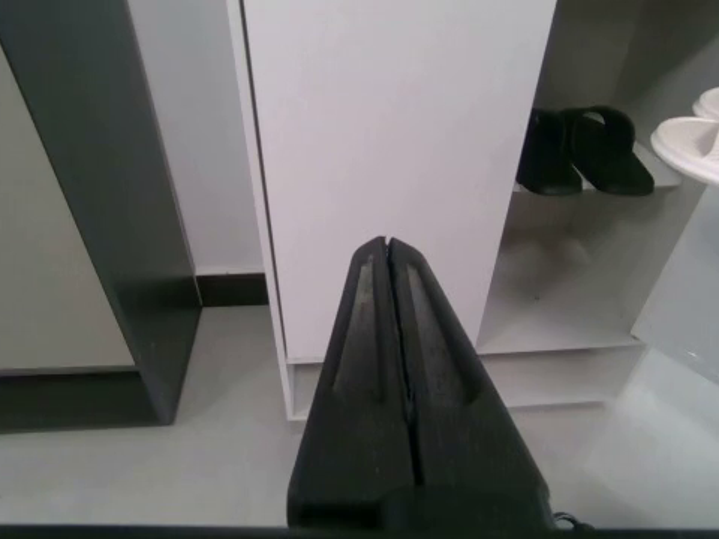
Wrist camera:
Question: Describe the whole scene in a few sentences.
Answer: A white cabinet stands on a pale floor, with one closed white panel and an open section with shelves on the right. A pair of black slippers sits on a shelf, and round white objects are partly visible at the right edge. On the left is a dark-sided unit with a light front, and a black gripper points into the scene from the bottom.

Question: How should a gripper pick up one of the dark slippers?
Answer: Grip it gently by the strap.

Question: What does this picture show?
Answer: It shows a black gripper in front of a white cabinet with a pair of black slippers on an open shelf.

Question: distance from camera to the black slippers seen at (587, 148)?
Answer: 22.3 inches.

